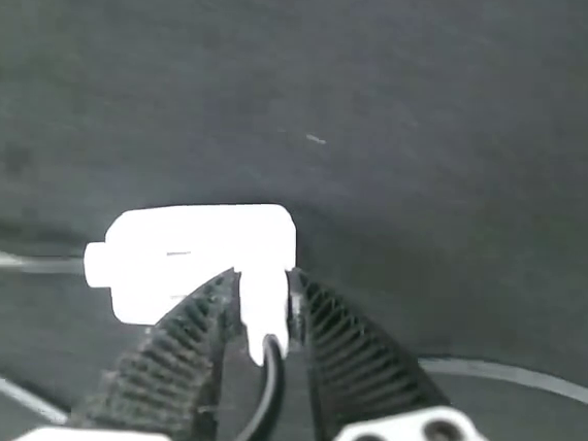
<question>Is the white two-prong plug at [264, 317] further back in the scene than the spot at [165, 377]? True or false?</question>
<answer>True</answer>
